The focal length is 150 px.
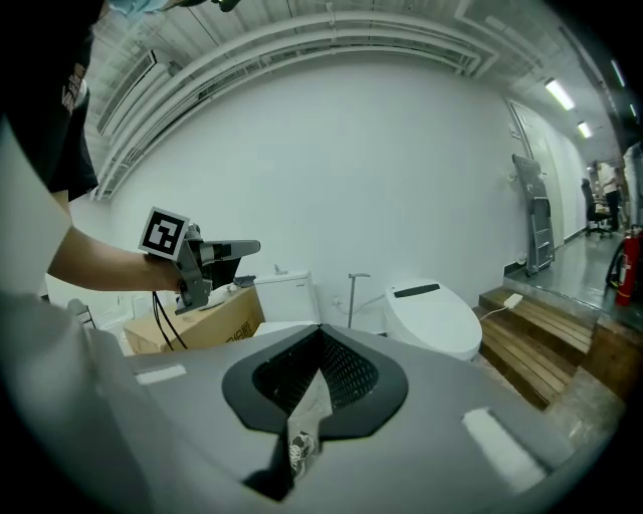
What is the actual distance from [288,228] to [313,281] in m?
0.41

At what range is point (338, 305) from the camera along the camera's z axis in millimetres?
1052

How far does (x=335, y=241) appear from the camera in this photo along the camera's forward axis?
1.00 m

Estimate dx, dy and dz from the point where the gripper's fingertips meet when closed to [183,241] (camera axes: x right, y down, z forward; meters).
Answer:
(-0.182, -0.067, 0.057)

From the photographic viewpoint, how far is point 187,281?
0.17m

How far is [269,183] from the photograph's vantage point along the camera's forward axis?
38.85 inches

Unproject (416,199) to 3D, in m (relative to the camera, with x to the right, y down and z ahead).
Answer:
(0.647, -0.362, 0.912)

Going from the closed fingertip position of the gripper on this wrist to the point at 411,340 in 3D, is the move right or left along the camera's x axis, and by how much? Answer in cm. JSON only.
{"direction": "right", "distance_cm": 38.5}

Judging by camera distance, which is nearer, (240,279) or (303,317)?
(303,317)

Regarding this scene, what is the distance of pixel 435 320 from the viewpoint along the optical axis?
0.54 m

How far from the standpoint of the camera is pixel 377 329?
3.447ft

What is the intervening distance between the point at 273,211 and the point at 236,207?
12.35 inches

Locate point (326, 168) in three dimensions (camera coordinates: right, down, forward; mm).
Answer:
(25, -563, 941)

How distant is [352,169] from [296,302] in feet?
3.03

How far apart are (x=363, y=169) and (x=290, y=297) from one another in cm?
94.4

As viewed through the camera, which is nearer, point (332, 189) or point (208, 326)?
point (208, 326)

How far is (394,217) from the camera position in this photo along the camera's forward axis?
0.94 m

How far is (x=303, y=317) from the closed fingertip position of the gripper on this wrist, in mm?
838

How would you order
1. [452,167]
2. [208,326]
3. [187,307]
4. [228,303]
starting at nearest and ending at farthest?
[187,307] → [208,326] → [228,303] → [452,167]

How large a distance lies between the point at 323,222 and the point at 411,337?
2.660 feet

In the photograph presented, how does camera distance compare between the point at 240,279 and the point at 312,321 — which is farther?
the point at 240,279

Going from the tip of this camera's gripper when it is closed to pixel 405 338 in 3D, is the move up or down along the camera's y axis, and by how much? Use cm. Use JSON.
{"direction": "down", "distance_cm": 33.8}

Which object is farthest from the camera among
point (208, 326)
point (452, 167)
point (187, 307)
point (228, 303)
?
point (452, 167)

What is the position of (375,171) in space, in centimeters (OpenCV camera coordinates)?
(35.6, -54.2, 91.5)

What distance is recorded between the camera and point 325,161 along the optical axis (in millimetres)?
935

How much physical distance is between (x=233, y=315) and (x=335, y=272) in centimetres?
69.0

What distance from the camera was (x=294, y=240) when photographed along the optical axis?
102.2cm
